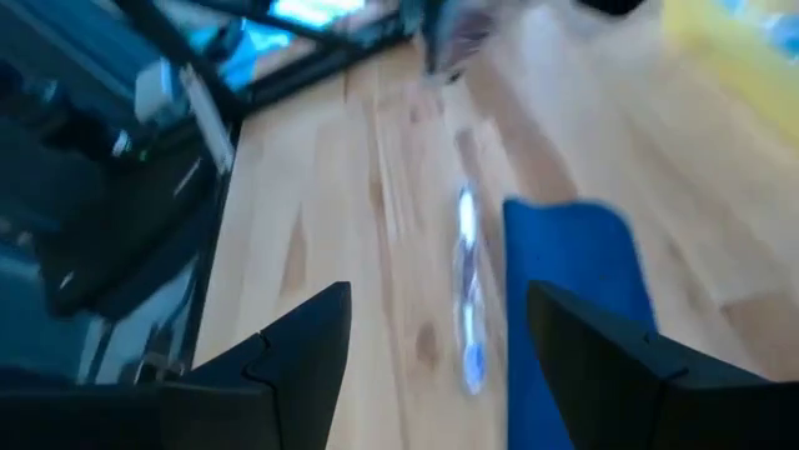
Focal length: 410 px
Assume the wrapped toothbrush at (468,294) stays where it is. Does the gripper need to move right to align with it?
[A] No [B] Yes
[B] Yes
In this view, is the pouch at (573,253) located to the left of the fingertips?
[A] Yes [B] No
[B] No
